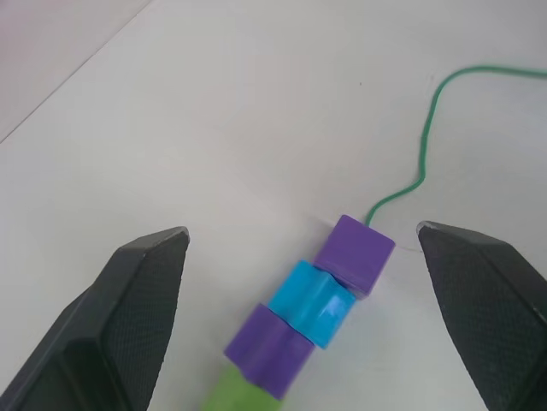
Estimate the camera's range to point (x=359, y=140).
22.3 centimeters
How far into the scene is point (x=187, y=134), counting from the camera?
24.6 centimeters
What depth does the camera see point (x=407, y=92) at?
22.9 centimeters
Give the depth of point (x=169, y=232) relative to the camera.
10.1 centimeters
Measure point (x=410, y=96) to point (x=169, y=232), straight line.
19.5 centimeters
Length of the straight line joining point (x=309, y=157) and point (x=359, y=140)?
3.4 centimeters
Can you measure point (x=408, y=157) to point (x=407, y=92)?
4.9 centimeters
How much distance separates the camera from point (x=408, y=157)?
21.3 centimeters
